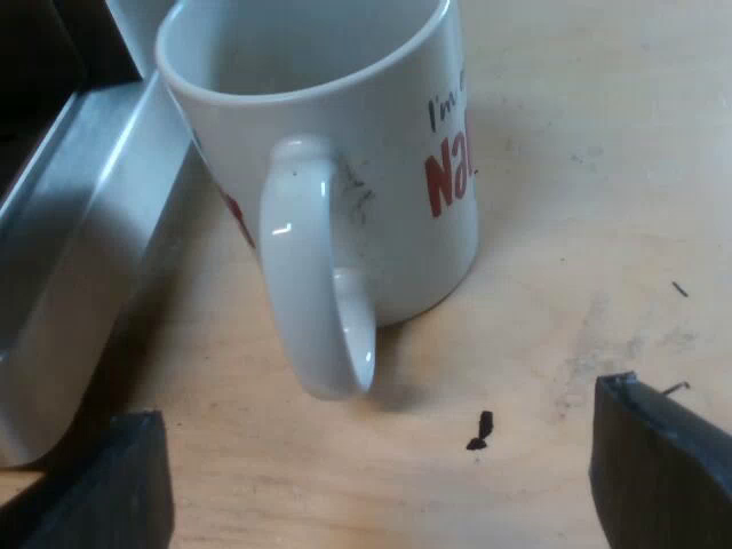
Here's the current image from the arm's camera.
what is distance of the surface at (699,241) to the camera -> 23.5 cm
does the camera sit more than 49 cm from the surface at (50,122) -> no
So how far away from us is the mug near (378,172) in this picture? -> 18.4 cm
Can you tell how much farther the camera is from the surface at (611,73) than from the surface at (60,241)? -> 8.4 cm
